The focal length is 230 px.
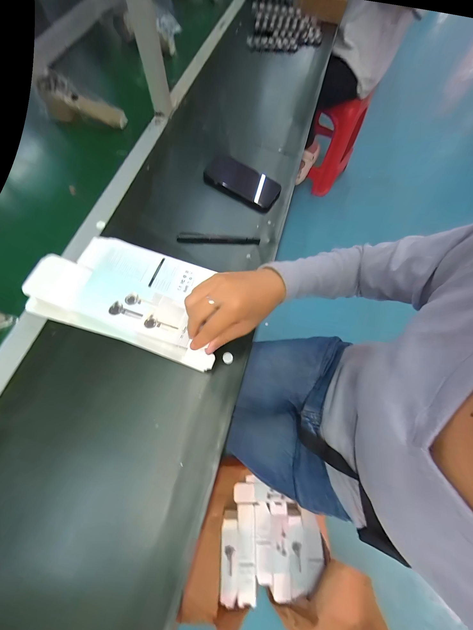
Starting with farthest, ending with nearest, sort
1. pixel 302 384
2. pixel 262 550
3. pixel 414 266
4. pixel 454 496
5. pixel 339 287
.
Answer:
pixel 262 550 → pixel 302 384 → pixel 339 287 → pixel 414 266 → pixel 454 496

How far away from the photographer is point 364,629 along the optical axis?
0.678 m

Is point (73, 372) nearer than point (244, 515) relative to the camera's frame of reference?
Yes

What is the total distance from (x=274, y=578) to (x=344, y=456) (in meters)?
0.790

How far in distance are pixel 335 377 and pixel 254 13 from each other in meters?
1.074

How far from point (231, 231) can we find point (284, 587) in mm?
1129

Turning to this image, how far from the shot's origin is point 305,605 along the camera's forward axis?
74.0 centimetres

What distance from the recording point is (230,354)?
351 millimetres

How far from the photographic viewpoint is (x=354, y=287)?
1.201 feet

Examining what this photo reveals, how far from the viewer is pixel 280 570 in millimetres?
779

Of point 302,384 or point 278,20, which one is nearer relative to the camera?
point 302,384

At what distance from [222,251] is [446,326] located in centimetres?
32.8

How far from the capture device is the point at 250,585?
76.1 cm

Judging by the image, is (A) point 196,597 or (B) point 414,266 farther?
(A) point 196,597

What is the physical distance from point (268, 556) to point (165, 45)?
157.4cm

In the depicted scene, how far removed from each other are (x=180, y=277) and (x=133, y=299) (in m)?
0.068

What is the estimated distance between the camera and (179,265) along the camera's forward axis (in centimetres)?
32.7

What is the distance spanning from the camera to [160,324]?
11.58 inches

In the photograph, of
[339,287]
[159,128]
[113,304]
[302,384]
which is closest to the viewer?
[113,304]

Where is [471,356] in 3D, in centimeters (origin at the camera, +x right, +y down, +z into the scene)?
(18.6, 3.3, 18.2)

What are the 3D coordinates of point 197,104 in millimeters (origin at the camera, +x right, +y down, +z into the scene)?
(-86, -470, 514)

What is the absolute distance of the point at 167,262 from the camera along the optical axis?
1.075 ft

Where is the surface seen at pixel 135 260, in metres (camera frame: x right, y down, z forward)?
(-0.141, -0.076, 0.324)
